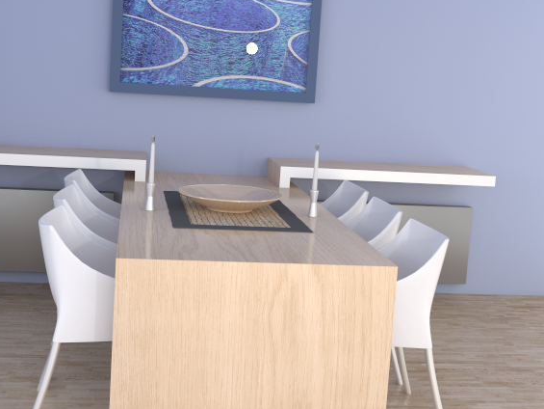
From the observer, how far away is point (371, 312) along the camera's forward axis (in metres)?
3.11

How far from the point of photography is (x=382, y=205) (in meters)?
4.22

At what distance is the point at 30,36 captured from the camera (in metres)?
4.99

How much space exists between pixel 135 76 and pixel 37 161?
0.81 metres

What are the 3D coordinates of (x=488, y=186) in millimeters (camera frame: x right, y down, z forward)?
(1410, -118, 5594)

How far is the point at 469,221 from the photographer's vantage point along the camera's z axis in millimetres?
5528

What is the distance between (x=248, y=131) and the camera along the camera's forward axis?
17.3 ft

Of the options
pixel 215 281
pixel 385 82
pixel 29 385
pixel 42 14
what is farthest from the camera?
pixel 385 82

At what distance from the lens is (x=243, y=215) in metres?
3.91

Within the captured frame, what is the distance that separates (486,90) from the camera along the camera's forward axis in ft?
18.0

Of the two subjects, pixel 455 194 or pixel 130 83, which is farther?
pixel 455 194

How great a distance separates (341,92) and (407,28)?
0.58 meters

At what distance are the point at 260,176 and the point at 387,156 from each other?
32.5 inches

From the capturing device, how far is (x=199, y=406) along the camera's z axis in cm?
307

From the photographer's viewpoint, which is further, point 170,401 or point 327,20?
point 327,20

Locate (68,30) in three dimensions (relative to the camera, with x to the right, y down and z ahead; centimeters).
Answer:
(-121, -103, 502)

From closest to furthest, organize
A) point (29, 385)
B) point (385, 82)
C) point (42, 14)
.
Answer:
point (29, 385) → point (42, 14) → point (385, 82)

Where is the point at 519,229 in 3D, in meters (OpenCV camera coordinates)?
(1.63, 0.16, 5.67)

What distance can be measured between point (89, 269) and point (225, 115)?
233 cm

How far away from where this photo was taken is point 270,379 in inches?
122

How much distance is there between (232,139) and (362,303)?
2379mm

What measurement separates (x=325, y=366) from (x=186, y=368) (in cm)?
50

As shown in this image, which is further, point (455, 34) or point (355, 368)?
point (455, 34)
